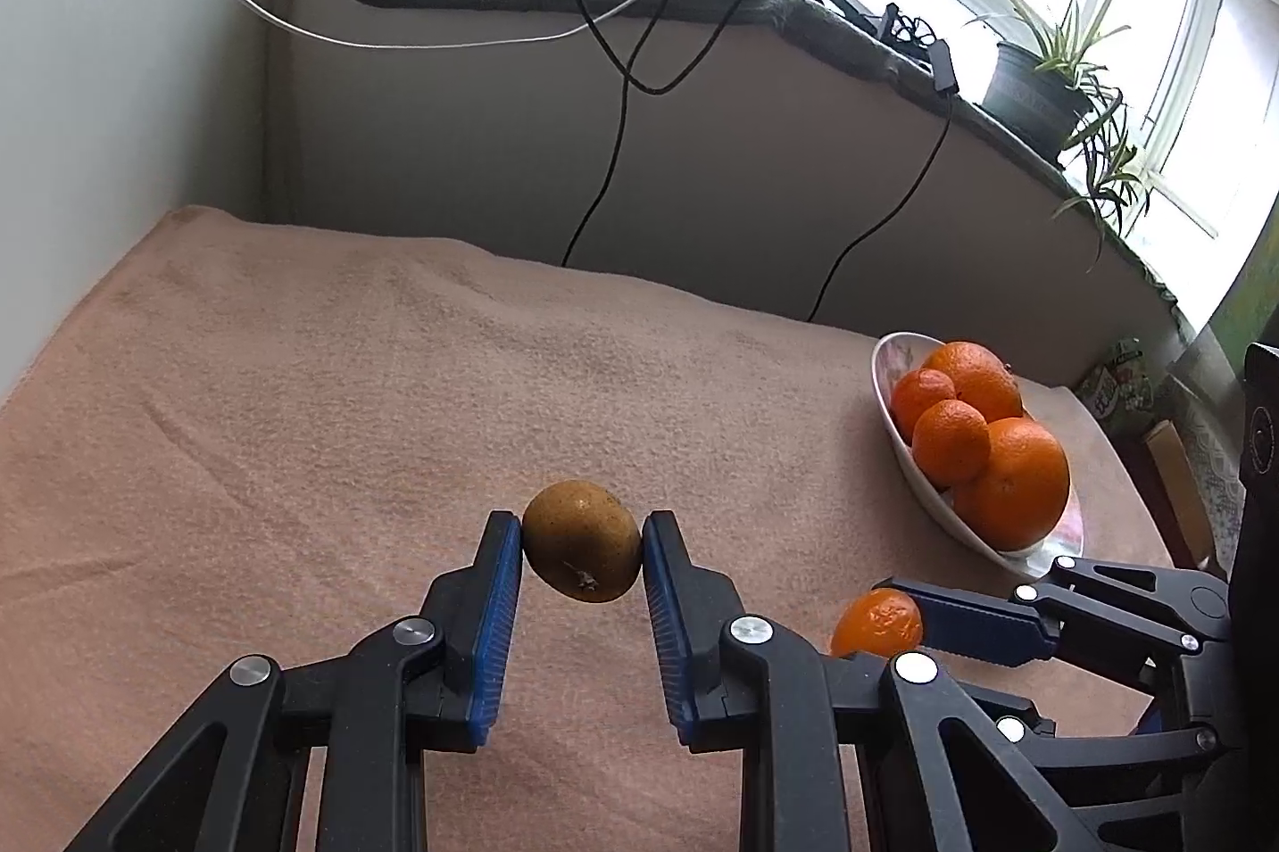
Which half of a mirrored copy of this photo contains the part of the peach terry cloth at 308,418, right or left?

Right

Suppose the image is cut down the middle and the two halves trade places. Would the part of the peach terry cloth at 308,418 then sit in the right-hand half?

Yes

